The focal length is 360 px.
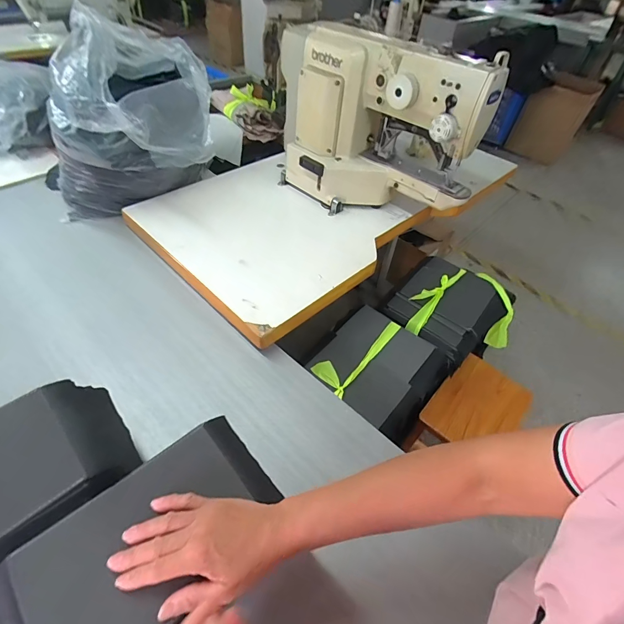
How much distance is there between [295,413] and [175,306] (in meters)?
0.370

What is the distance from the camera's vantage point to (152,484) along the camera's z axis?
1.347 feet

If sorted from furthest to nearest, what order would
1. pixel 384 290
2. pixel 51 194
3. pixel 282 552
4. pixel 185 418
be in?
pixel 384 290
pixel 51 194
pixel 185 418
pixel 282 552

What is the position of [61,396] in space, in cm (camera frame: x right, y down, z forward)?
(-33.6, 11.3, 48.4)

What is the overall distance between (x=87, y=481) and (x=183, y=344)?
1.076ft

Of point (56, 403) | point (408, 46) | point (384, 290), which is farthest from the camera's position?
point (384, 290)

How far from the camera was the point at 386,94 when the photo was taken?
31.45 inches

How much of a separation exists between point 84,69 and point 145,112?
0.129 m

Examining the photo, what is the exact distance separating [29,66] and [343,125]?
1.037 metres

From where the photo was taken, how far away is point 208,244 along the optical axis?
86.1 centimetres

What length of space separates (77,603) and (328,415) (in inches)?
16.33

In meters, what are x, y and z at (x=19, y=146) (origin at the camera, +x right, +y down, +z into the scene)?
(-0.934, -0.528, 1.153)

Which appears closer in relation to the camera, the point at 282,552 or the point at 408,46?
the point at 282,552

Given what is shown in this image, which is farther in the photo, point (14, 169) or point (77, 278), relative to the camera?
point (14, 169)

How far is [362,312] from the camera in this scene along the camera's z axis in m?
0.968

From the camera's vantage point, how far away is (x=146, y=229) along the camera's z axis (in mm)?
891

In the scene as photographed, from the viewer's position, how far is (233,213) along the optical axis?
97.9 cm

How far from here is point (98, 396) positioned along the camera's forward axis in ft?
1.748

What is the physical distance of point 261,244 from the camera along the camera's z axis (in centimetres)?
90.3

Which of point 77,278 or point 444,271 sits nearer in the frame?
point 77,278

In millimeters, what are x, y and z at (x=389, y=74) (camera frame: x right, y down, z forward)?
(166, -509, 776)

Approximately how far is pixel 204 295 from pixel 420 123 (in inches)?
24.43

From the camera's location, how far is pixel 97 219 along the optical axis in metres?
0.981
